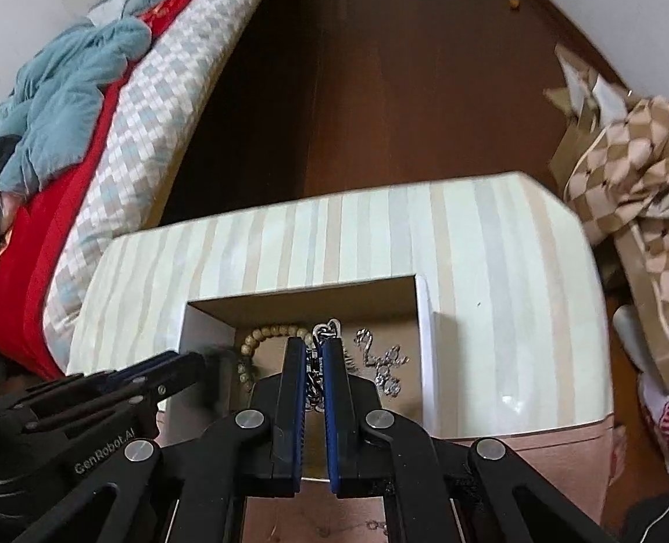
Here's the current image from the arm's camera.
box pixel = (304, 295)
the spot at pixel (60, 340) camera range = 0.405 m
